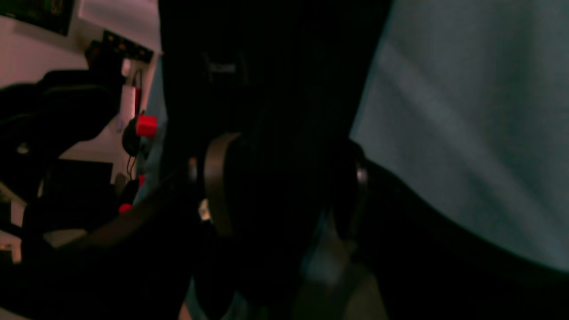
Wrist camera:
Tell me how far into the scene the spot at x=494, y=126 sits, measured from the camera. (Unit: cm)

8 cm

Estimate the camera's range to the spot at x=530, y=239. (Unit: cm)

7 cm

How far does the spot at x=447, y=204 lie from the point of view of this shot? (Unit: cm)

9 cm

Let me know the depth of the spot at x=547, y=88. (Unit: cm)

7 cm

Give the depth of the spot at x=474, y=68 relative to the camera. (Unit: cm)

9 cm

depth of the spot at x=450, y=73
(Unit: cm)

9 cm

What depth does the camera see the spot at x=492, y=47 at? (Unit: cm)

8 cm

